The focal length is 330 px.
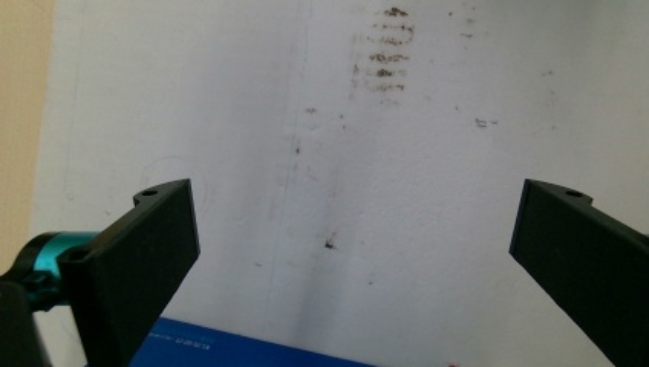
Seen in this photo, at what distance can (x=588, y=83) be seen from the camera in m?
0.238

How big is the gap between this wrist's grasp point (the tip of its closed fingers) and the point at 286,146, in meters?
0.151

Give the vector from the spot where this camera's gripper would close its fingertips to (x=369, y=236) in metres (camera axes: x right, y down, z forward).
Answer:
(0.024, 0.038, 0.142)

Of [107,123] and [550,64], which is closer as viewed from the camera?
[550,64]

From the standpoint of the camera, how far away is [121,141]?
0.862ft

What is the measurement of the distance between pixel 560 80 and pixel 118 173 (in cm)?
34.4

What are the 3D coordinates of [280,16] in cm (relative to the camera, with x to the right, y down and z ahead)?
(-3.3, -12.7, 25.1)

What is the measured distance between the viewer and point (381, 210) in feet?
0.826

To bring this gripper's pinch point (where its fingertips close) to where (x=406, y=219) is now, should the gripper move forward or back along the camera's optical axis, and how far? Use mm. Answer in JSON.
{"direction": "forward", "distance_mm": 139}

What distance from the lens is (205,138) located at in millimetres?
258

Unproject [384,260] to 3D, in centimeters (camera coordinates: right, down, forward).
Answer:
(4.6, 5.9, 25.3)

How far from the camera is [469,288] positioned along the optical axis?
9.84 inches

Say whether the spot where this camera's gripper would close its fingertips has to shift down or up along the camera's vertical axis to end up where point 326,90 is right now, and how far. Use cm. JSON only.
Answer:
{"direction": "up", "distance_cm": 7.2}

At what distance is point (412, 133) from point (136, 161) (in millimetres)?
216

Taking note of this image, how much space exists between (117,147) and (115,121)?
0.021 m

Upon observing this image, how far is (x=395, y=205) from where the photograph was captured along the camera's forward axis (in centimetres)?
25.1

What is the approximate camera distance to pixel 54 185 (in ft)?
0.878

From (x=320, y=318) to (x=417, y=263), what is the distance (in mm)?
86

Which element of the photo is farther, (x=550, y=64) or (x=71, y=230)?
(x=71, y=230)

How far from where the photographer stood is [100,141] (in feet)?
0.866

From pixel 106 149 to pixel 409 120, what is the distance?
0.784 feet

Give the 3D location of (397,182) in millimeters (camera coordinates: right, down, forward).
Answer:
(54, -1, 250)

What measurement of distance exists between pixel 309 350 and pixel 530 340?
0.168m

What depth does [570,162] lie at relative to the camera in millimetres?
242
